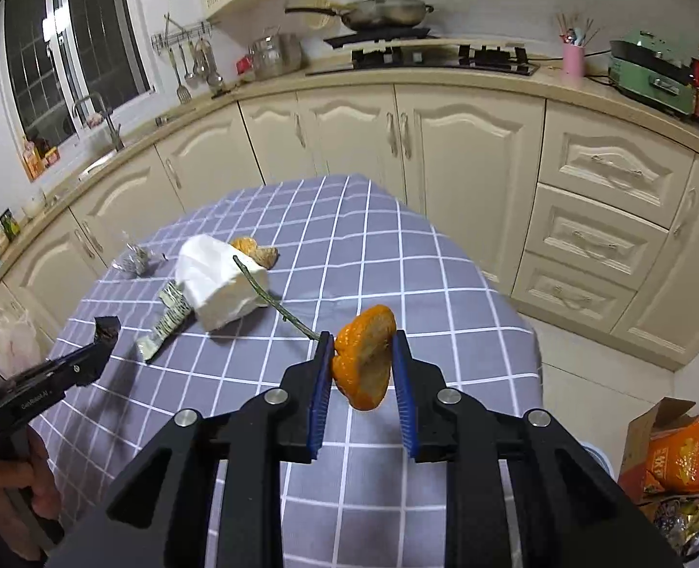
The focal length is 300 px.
### What's the depth of point (483, 214) in this frame, in m?
0.800

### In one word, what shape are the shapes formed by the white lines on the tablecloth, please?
Squares

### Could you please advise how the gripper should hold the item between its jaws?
Hold it with light, steady pressure, as it looks soft and could be squashed or slip out.

### which is nearer, point (302, 391) or point (128, 335)
point (302, 391)

### Would you say the tissue seen at (220, 282) sits under 0.1 metres away from the camera?
no

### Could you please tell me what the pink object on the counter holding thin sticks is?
A pink cup-like holder

